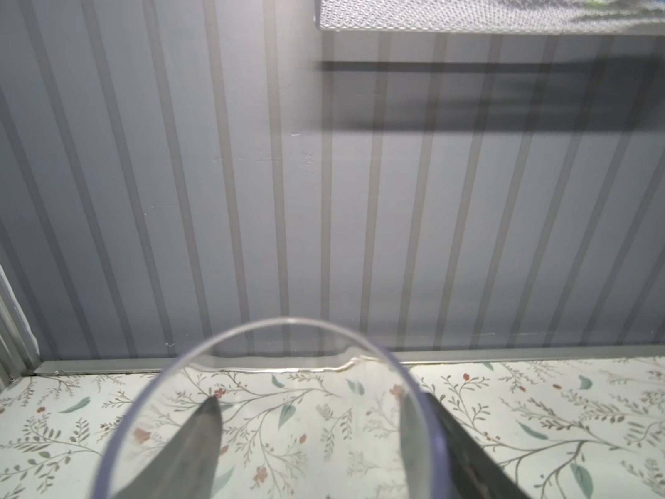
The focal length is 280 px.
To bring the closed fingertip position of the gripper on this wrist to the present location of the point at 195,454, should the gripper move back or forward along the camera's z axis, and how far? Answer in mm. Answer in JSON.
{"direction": "back", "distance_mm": 22}

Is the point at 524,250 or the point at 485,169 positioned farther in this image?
the point at 524,250

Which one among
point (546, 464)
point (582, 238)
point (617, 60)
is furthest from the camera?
point (582, 238)

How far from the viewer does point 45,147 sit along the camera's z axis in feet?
0.945

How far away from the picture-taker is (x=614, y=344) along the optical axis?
0.457m

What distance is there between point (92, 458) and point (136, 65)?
14.44 inches

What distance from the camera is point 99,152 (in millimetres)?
295

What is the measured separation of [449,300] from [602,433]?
0.188 meters

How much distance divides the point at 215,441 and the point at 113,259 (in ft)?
1.167

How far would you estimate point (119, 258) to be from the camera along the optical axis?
1.124 feet

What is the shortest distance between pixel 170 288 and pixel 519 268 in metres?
0.472

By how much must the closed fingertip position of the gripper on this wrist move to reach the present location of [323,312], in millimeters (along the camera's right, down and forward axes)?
(-7, 32, 302)

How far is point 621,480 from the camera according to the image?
266 mm

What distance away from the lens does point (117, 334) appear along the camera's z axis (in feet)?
1.258

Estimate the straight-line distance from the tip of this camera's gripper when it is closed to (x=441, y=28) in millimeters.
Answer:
252

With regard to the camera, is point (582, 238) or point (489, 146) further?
point (582, 238)

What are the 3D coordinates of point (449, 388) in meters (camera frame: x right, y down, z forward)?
(0.141, 0.158, 0.347)

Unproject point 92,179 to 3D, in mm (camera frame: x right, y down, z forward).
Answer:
(-277, -76, 304)

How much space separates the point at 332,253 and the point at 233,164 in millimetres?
157

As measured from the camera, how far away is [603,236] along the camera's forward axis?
38.5 cm

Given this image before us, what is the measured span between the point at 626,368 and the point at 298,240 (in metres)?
0.454

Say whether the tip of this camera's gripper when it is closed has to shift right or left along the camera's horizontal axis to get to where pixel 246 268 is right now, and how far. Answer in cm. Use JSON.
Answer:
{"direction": "left", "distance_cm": 10.7}

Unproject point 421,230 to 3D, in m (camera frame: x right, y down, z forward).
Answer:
(0.111, -0.022, 0.362)

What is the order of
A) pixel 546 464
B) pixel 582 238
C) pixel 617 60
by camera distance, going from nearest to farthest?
pixel 546 464 < pixel 617 60 < pixel 582 238

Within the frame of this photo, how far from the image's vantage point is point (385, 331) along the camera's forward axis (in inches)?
16.46

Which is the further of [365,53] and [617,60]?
[617,60]

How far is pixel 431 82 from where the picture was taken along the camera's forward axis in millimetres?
299
